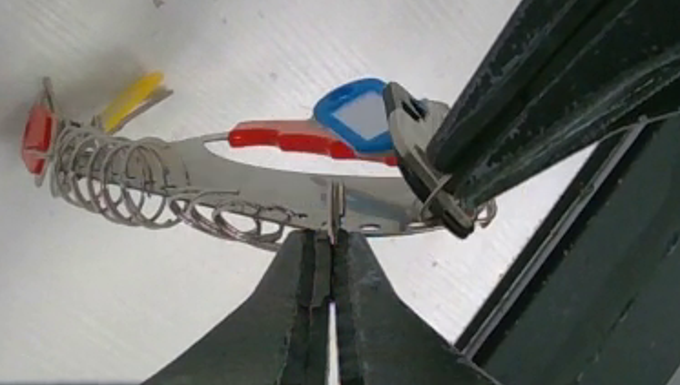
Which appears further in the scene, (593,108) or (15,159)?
(15,159)

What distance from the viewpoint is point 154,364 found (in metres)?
0.363

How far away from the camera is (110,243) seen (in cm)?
34.3

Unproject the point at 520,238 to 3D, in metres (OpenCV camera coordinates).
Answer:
(0.099, 0.025, 0.437)

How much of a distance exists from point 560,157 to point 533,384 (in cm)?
36.5

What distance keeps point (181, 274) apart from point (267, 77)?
9.7cm

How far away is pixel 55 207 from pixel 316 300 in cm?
25.1

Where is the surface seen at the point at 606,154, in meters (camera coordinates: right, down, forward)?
(0.154, -0.022, 0.455)

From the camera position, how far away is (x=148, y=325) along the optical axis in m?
0.358

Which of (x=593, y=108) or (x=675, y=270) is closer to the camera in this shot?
(x=593, y=108)

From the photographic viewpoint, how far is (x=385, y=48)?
37.9 centimetres

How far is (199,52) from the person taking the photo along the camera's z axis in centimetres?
34.2

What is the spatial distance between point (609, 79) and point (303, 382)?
5.5cm

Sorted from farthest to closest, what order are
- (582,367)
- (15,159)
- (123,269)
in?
(582,367) → (123,269) → (15,159)

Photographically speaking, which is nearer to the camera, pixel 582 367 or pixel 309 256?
pixel 309 256

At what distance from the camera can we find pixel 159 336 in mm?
361

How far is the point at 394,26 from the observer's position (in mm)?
379

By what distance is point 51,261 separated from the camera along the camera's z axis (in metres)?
0.334

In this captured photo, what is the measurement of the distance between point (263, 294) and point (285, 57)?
0.863ft

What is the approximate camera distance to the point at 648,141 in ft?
1.524

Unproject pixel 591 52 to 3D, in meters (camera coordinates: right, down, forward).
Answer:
(0.033, -0.018, 0.103)

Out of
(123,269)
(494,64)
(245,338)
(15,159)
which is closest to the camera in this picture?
(245,338)

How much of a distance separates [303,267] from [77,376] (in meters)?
0.265
